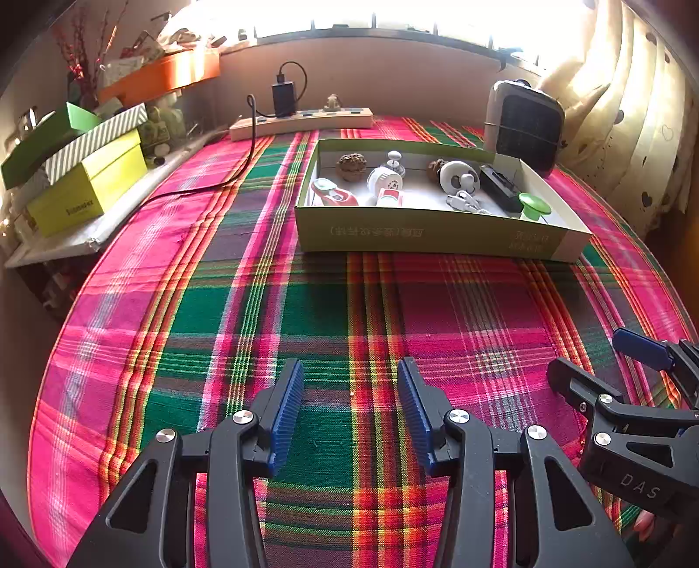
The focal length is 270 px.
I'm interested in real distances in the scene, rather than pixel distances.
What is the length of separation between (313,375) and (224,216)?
0.563ft

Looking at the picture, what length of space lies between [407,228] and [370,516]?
0.516 ft

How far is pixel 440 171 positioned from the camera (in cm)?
22.8

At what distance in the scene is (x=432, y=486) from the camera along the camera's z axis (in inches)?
3.54

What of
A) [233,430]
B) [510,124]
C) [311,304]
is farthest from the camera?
[510,124]

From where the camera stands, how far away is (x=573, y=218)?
17.3cm

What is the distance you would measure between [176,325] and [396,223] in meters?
0.152

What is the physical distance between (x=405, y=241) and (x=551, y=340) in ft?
0.382

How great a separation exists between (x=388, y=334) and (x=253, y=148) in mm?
339

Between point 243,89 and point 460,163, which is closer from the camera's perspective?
point 460,163

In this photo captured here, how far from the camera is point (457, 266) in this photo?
0.566 feet

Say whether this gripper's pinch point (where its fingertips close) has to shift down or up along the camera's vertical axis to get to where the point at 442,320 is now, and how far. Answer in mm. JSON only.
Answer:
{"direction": "up", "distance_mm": 21}

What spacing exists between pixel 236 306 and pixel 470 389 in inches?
5.45

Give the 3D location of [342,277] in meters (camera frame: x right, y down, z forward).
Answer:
(-0.004, -0.012, 0.167)

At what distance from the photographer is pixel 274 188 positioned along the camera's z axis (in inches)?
9.69

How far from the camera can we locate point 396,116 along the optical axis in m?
0.516

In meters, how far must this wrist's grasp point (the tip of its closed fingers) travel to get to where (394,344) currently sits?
0.027

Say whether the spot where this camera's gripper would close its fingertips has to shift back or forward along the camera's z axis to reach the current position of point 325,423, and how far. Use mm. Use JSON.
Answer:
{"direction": "back", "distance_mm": 20}

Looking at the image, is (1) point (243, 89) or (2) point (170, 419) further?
(1) point (243, 89)

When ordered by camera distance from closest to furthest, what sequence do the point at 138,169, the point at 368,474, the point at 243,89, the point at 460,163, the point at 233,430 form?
the point at 233,430 → the point at 368,474 → the point at 460,163 → the point at 138,169 → the point at 243,89

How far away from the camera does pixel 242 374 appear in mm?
125

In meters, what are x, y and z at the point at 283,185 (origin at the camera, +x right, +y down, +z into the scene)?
(-0.066, -0.112, 0.248)

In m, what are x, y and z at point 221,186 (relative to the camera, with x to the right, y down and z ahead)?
(-0.141, -0.122, 0.255)

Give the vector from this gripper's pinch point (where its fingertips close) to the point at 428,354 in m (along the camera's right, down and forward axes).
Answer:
(0.041, -0.005, 0.001)

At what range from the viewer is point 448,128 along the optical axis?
43.7 cm

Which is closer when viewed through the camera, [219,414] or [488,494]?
[488,494]

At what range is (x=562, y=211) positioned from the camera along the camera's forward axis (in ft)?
0.613
